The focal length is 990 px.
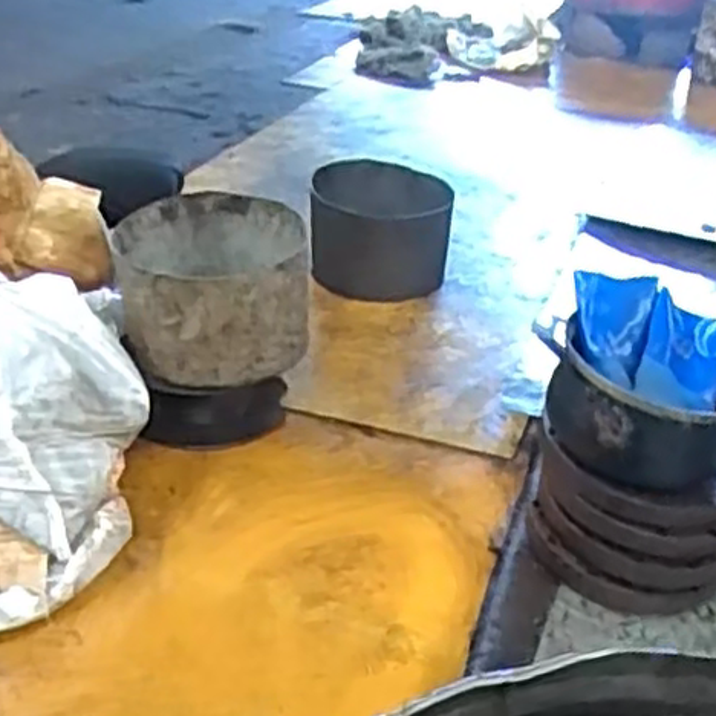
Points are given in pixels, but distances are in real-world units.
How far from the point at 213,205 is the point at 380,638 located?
0.709m

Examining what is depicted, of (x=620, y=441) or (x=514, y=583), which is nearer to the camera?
(x=620, y=441)

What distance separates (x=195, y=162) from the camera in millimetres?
2365

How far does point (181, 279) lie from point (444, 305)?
2.250 feet

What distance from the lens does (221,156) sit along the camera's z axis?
2.367 metres

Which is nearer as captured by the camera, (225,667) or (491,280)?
(225,667)

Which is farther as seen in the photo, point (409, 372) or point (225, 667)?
point (409, 372)

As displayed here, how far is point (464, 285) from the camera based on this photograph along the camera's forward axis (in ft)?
6.280

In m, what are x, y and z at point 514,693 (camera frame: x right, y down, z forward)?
(0.095, 0.203, 0.598)

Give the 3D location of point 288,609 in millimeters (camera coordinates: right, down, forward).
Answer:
(-84, 302, 1190)

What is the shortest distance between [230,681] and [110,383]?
440 mm

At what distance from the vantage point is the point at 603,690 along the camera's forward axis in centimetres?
61.4

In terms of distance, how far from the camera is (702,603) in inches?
45.83

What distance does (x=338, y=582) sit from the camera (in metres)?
1.237

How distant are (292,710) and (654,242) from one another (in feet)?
4.511

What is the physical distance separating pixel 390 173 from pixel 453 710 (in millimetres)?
1461

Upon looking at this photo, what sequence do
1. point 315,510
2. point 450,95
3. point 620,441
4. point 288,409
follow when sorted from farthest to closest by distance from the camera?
point 450,95, point 288,409, point 315,510, point 620,441

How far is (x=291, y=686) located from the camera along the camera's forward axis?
1081mm

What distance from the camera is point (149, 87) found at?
8.570 feet

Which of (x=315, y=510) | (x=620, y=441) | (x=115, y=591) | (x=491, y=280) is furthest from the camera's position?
(x=491, y=280)

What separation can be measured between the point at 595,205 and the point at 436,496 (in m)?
1.157

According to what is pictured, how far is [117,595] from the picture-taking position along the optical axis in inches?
46.65

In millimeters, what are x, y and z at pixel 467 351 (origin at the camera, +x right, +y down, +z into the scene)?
(187, -12, 1689)
